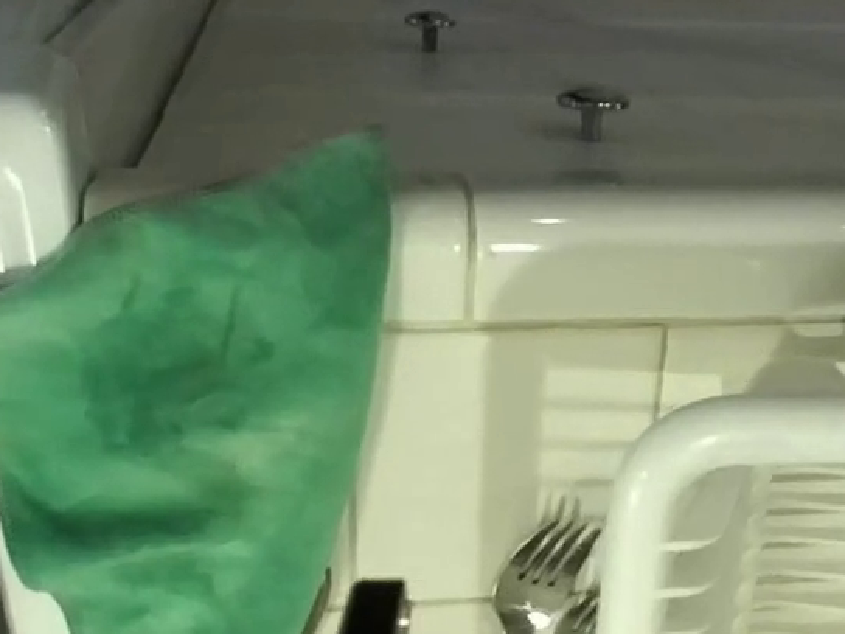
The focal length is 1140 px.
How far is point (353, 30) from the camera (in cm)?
77.2
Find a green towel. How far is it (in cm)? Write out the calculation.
Location: (163, 365)
Endpoints: (2, 519), (371, 389)
Span in the image = √((371 − 2)² + (519 − 389)²) = 391 px
Real span ≈ 13.3 cm
Depth = focal length × real span ÷ span in the image = 1140 × 13.3 ÷ 391 = 38.8 cm
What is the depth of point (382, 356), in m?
0.390
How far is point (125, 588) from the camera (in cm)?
39.6
